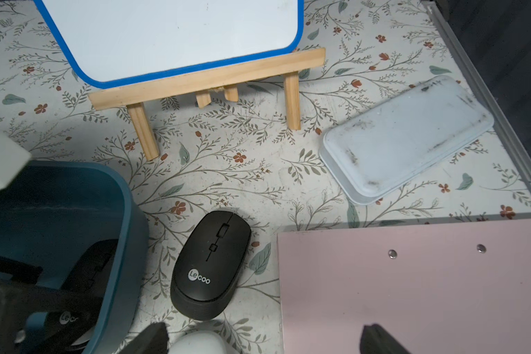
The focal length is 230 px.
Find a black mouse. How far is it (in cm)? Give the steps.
Position in the image: (209, 263)
Edge pixels: (179, 255), (238, 273)
Size in the image = √((238 − 179)² + (273 − 255)²) = 62 px
True size ≈ 5.7 cm
Depth = focal length × true size ÷ size in the image = 230 × 5.7 ÷ 62 = 21.1 cm
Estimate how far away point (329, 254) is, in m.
0.23
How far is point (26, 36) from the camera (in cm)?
37.1
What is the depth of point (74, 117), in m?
0.31
